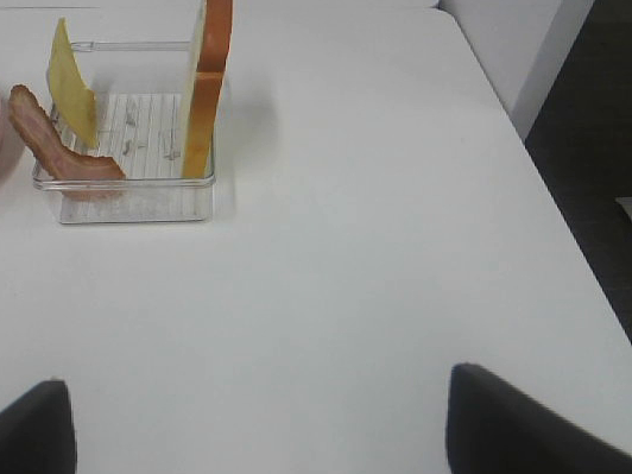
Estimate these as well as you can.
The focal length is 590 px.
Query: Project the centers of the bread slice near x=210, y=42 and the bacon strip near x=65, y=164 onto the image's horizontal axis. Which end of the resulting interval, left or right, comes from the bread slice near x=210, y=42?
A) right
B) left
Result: A) right
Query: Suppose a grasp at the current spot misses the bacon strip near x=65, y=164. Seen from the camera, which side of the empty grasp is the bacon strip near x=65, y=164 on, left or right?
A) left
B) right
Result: A) left
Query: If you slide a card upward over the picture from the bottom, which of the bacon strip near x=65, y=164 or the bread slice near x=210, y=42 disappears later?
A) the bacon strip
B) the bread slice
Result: B) the bread slice
